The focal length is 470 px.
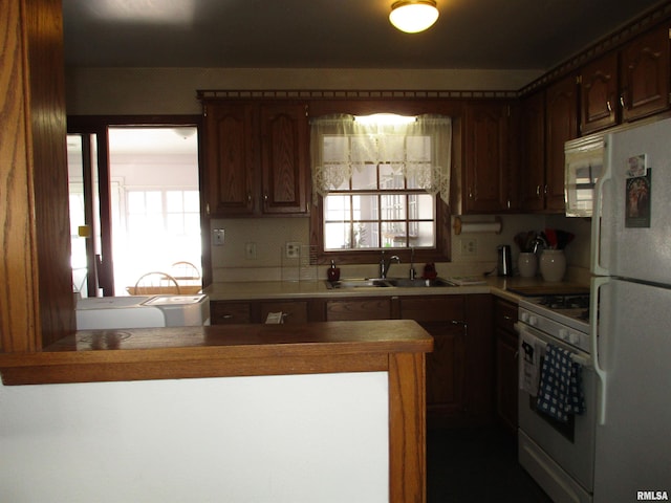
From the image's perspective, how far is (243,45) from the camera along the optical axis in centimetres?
296

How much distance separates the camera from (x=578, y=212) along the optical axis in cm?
246

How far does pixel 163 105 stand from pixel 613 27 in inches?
116

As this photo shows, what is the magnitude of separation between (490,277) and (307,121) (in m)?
1.72

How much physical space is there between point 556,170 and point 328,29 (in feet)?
5.21

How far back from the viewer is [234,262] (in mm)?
3475

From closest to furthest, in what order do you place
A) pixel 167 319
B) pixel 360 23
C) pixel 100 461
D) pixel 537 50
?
pixel 100 461 < pixel 167 319 < pixel 360 23 < pixel 537 50

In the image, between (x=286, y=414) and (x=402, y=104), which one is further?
(x=402, y=104)

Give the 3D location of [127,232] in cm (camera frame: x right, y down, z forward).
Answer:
(-323, -30, 735)

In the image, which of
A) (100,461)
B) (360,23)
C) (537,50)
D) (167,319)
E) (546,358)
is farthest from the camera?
(537,50)

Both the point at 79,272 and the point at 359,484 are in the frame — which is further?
the point at 79,272

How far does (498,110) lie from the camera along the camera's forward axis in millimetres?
3305

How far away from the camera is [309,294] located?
294cm

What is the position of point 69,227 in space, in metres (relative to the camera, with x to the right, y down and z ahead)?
(-0.61, -0.05, 1.09)

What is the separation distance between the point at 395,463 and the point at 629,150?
1.41 meters

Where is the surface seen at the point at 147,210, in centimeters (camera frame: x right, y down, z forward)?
(-294, -65, 739)

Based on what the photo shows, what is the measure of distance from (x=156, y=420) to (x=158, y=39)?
2560 mm

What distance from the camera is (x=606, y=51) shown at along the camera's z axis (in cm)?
232

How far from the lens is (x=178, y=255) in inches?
290

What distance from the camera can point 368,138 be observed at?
11.0 feet

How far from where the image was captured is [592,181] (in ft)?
7.53

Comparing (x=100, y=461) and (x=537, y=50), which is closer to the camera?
(x=100, y=461)

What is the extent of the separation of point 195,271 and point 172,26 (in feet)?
16.1
